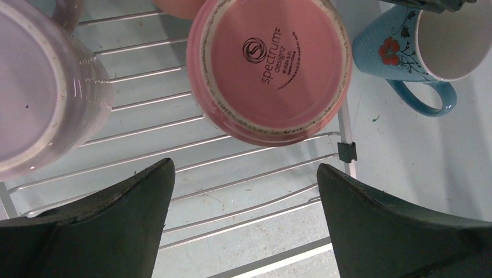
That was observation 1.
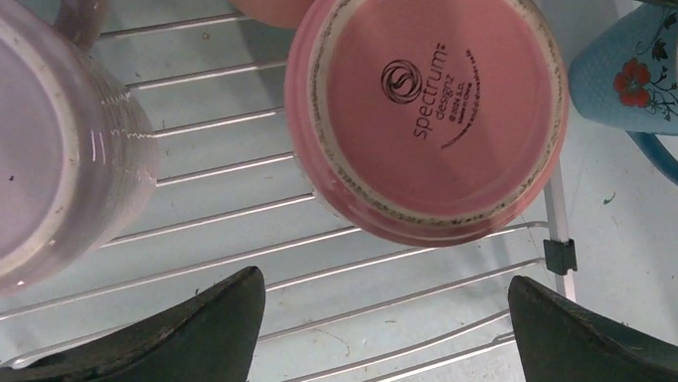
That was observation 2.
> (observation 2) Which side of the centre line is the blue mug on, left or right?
right
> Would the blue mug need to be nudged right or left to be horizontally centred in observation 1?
left
